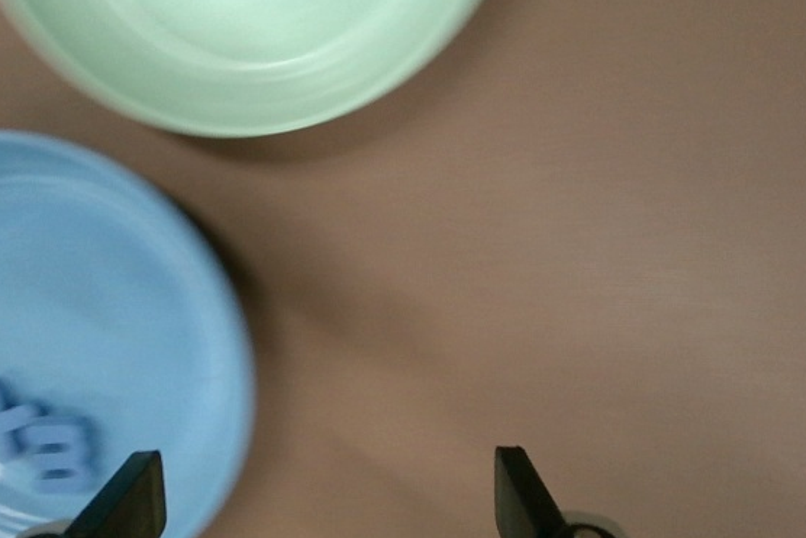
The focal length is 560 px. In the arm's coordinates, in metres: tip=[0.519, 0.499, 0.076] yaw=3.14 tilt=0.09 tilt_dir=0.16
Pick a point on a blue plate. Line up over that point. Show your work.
Blue plate: pixel (60, 284)
Going straight down, the gripper lands at: (355, 367)
Offset right in the picture ≈ -0.123 m
Offset up in the picture ≈ 0.038 m
Picture right, in the arm's axes = (cos(yaw), sin(yaw)) = (cos(3.14), sin(3.14)) = (-1.000, 0.002)
Picture up, in the arm's axes = (-sin(yaw), cos(yaw)) = (-0.002, -1.000)
Move = offset right × picture right + offset up × picture up = -0.123 × (-1.000, 0.002) + 0.038 × (-0.002, -1.000) = (0.123, -0.038) m
Goal = tip + move = (0.519, 0.499) + (0.123, -0.038) = (0.642, 0.461) m
Length of the move = √(0.123² + (-0.038)²) = 0.129 m
Lined up before moving (within 0.02 m)? 0.129 ≥ 0.02, so no
